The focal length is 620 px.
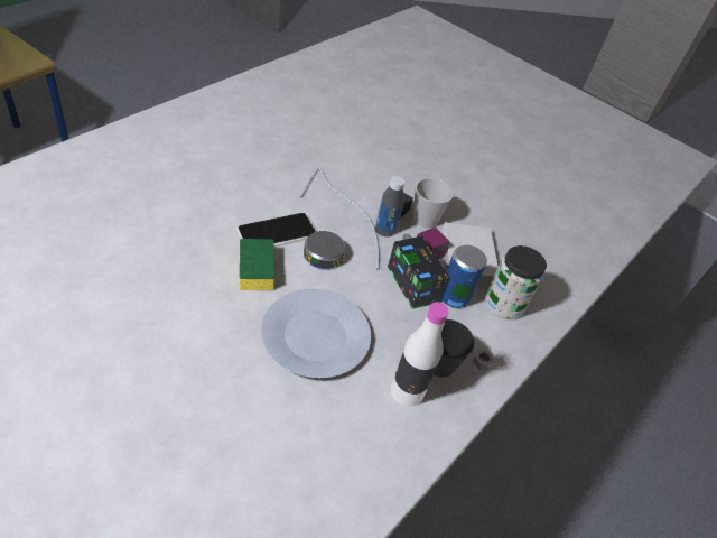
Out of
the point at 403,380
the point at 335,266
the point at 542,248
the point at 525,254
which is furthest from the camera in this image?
the point at 542,248

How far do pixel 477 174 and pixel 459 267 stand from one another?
476 millimetres

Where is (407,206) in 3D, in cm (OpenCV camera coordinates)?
(11.0, -14.1, 140.8)

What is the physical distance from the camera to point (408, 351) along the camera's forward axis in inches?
39.00

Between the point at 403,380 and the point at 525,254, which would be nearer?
the point at 403,380

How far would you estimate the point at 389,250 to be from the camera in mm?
1335

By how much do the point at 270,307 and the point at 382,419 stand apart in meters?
0.295

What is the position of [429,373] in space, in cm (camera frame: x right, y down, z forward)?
(11.6, 17.1, 101.2)

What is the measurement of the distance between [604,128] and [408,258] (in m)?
0.938

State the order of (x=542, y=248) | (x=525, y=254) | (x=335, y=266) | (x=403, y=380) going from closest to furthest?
(x=403, y=380) → (x=525, y=254) → (x=335, y=266) → (x=542, y=248)

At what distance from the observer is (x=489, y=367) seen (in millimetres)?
1151

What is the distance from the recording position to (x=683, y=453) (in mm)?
1987

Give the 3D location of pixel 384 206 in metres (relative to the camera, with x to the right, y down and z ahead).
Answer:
(0.055, -0.131, 1.307)

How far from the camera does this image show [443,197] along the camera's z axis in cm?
139.7

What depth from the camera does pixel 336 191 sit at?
4.708 feet

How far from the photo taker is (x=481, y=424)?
107.8 cm

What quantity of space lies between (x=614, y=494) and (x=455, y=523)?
1.673 feet

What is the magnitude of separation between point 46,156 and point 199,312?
22.47 inches

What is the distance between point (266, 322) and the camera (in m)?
1.136

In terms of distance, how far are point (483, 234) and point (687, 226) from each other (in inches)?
34.38

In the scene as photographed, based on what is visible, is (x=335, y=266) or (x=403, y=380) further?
(x=335, y=266)

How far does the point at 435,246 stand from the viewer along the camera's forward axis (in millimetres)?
1294
